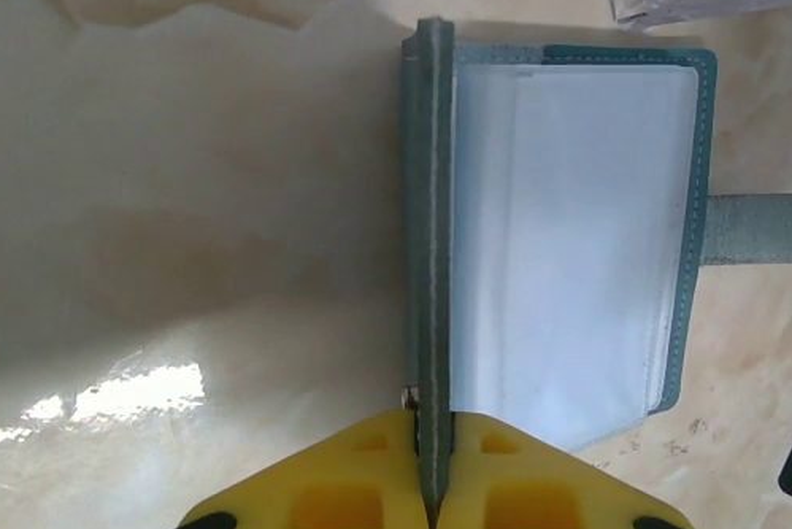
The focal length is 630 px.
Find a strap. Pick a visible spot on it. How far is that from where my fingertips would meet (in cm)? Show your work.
Where the fingertips would meet: pixel (434, 447), depth ~ 9.4 cm
Strap: pixel (789, 231), depth ~ 18.4 cm
Ahead = object depth - fingertip depth = 18.4 - 9.4 = 9.0 cm
Right of the fingertips ~ 10.6 cm
Down from the fingertips ~ -3.1 cm
Distance = sqrt(ahead**2 + right**2 + down**2) = sqrt(9.0**2 + 10.6**2 + (-3.1)**2) = 14.2 cm
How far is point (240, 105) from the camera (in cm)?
10.9
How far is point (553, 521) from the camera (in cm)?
7.0
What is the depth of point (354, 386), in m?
0.135
